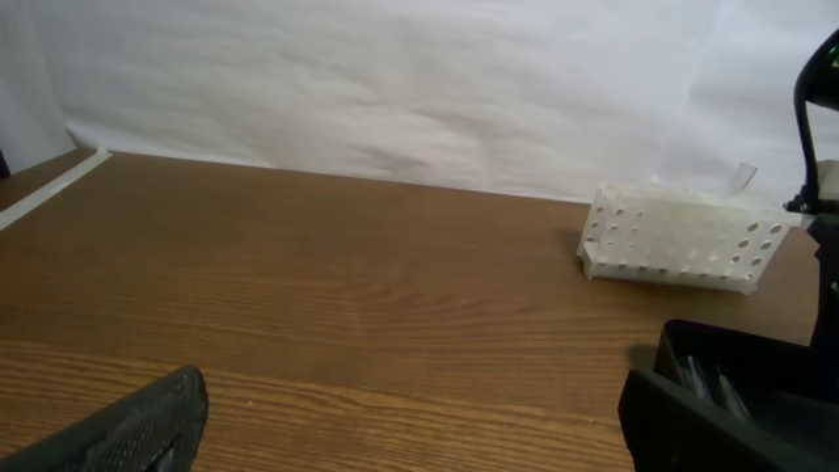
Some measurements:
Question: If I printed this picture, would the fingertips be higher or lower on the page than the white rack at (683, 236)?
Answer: lower

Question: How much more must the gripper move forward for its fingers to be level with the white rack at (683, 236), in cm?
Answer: 33.8 cm

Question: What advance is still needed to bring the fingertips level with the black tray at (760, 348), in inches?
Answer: 8.0 in

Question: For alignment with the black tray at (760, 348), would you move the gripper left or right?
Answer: right

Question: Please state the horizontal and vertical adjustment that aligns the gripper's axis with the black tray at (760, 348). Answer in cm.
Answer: right 26.2 cm, down 15.1 cm

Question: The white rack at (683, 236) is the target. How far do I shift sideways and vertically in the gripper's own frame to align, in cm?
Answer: right 26.1 cm, down 12.1 cm

